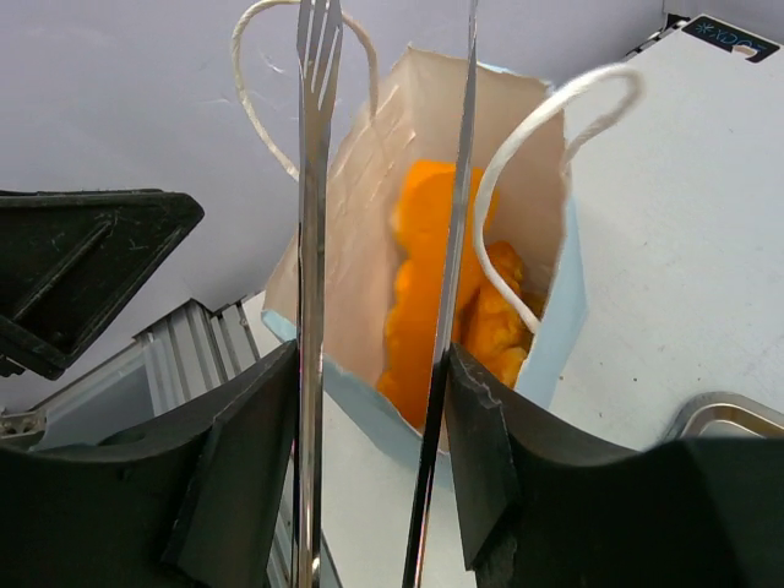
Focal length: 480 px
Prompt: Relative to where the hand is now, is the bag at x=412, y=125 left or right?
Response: right

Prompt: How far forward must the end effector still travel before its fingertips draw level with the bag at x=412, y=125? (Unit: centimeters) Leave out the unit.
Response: 21.8

